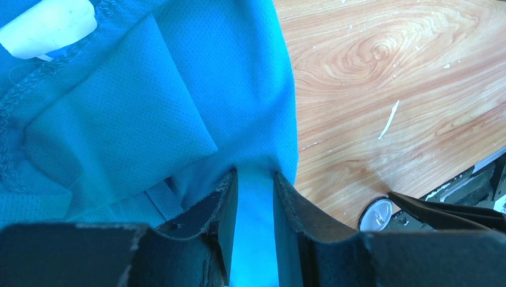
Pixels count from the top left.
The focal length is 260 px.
Sideways move to line up with the garment at (162, 101), please.
(A) left 38 mm
(B) right 38 mm
Answer:
A
